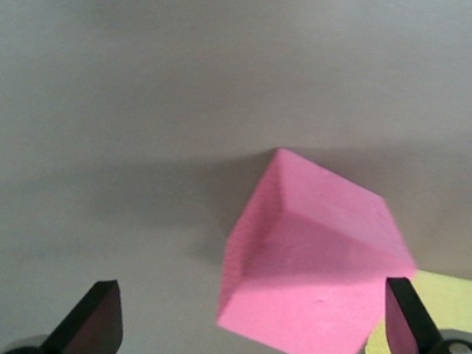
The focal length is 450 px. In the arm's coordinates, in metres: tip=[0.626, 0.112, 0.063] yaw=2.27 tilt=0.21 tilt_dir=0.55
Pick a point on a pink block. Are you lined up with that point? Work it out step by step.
Pink block: at (316, 245)
Where the gripper would land: (255, 269)
Error right in the picture: about 0.023 m
Error up in the picture: about 0.011 m
Picture right, in the arm's axes = (cos(yaw), sin(yaw)) = (cos(2.27), sin(2.27)) = (-0.644, 0.765)
Picture up, in the arm's axes = (-sin(yaw), cos(yaw)) = (-0.765, -0.644)
Move = error right * picture right + error up * picture up = 0.023 * (-0.644, 0.765) + 0.011 * (-0.765, -0.644) = (-0.023, 0.011) m
Target = tip + move = (0.626, 0.112) + (-0.023, 0.011) = (0.603, 0.123) m
Length of the move = sqrt((-0.023)^2 + 0.011^2) = 0.025 m
Lined up (within 0.02 m)? 0.025 >= 0.02, so no
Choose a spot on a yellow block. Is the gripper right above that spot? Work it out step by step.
Yellow block: at (469, 306)
Where the gripper would land: (255, 269)
Error right in the picture: about 0.102 m
Error up in the picture: about -0.051 m
Picture right, in the arm's axes = (cos(yaw), sin(yaw)) = (cos(2.27), sin(2.27)) = (-0.644, 0.765)
Picture up, in the arm's axes = (-sin(yaw), cos(yaw)) = (-0.765, -0.644)
Move = error right * picture right + error up * picture up = 0.102 * (-0.644, 0.765) + (-0.051) * (-0.765, -0.644) = (-0.027, 0.111) m
Target = tip + move = (0.626, 0.112) + (-0.027, 0.111) = (0.599, 0.223) m
Length of the move = sqrt((-0.027)^2 + 0.111^2) = 0.114 m
Lined up (within 0.02 m)? 0.114 >= 0.02, so no
